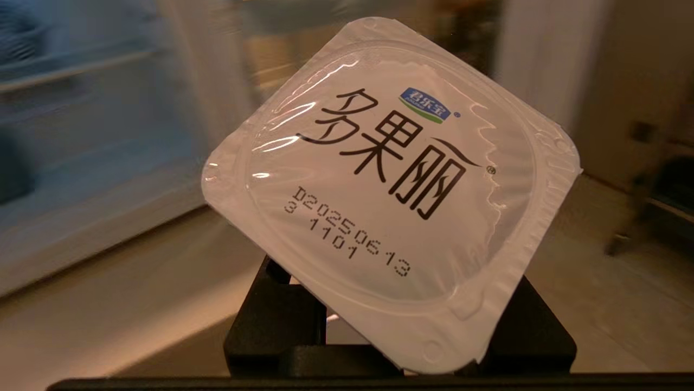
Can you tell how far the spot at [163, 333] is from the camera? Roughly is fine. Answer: Approximately 14 in
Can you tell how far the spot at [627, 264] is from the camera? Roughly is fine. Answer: Approximately 58 in
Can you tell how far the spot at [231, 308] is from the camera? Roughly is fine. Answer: Approximately 15 in
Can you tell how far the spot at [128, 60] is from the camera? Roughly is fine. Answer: Approximately 21 in
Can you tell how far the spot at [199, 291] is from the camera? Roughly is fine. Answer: Approximately 16 in
